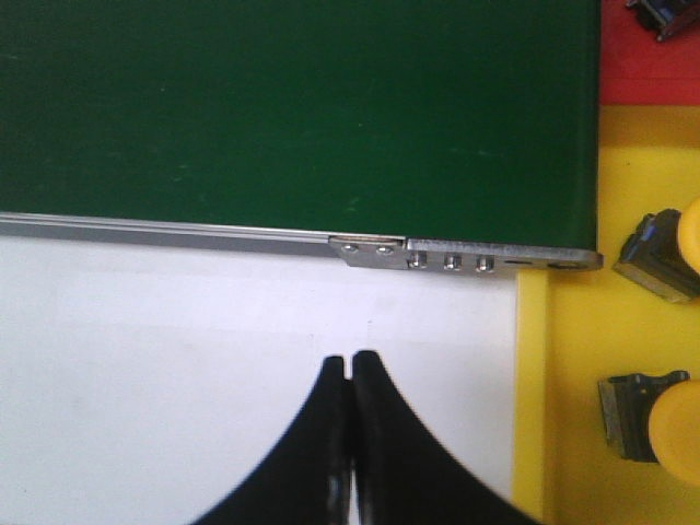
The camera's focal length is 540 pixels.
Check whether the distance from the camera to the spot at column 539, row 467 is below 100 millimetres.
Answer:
no
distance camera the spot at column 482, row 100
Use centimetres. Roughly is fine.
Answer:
24
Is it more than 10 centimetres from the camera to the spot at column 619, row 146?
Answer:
yes
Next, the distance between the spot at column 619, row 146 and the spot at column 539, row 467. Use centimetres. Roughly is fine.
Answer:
17
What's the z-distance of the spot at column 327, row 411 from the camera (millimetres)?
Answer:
88
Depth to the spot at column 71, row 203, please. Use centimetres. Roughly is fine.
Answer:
25
